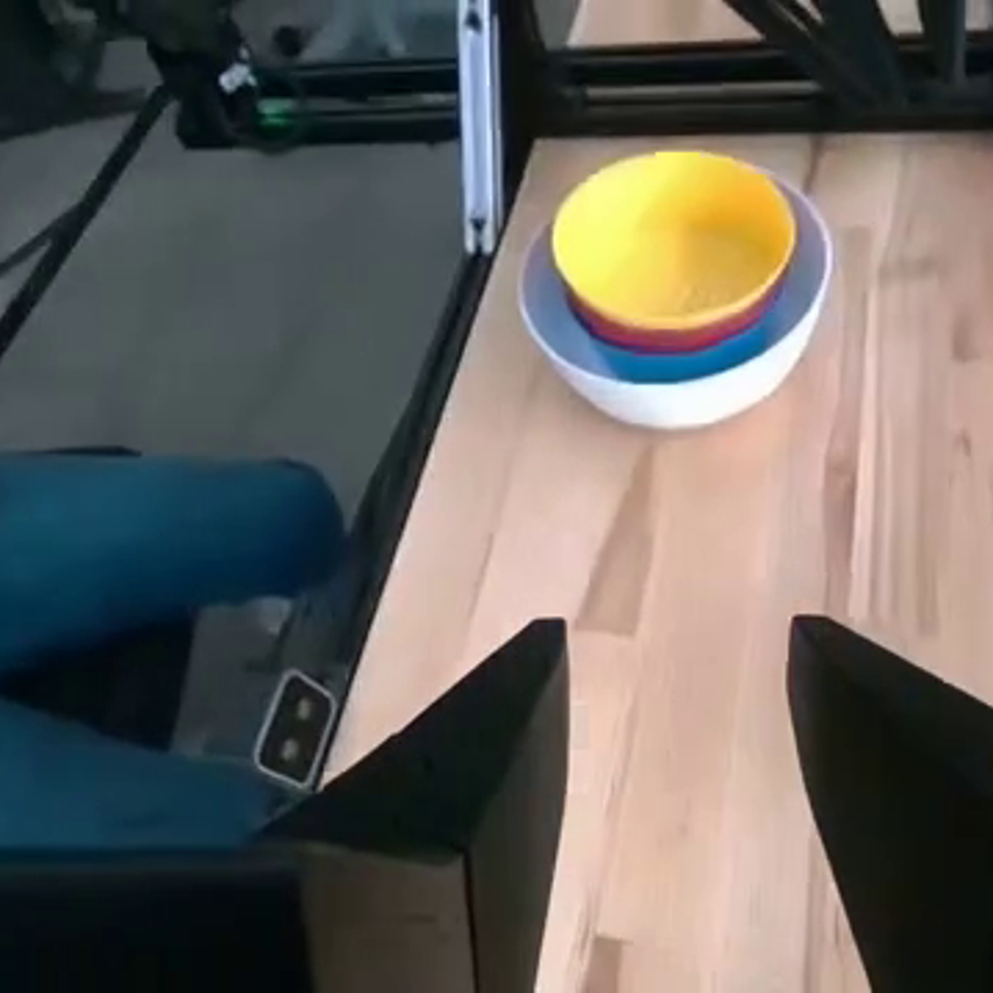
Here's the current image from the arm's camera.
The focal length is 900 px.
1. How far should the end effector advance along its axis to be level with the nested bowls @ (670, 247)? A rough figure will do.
39 centimeters
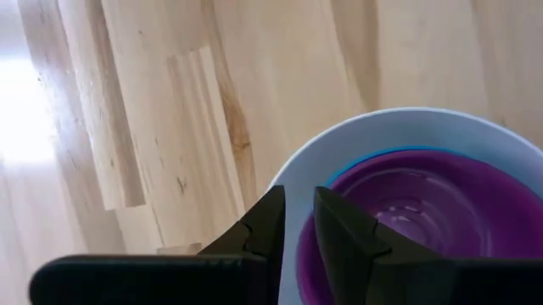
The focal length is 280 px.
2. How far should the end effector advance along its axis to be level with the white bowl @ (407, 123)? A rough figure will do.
4 centimeters
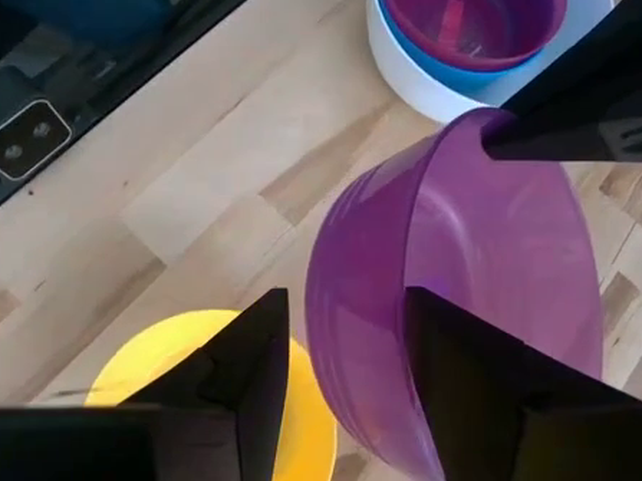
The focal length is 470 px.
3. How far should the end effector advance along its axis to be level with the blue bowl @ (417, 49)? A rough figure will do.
21 centimeters
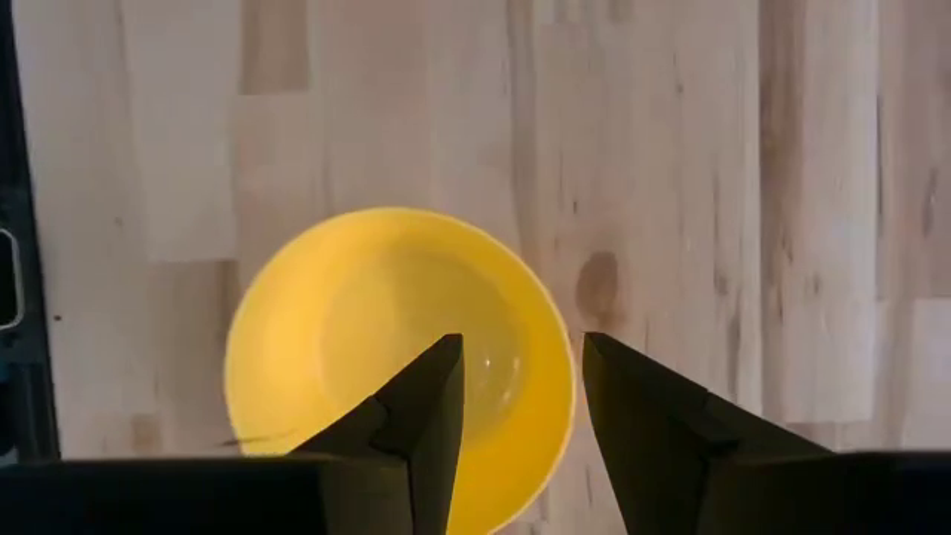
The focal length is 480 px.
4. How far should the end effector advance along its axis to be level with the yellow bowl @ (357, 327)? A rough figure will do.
9 centimeters
